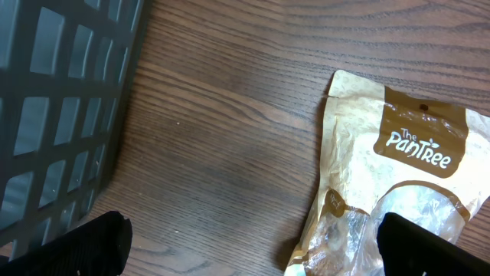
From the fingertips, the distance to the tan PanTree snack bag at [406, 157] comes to sixteen centimetres.
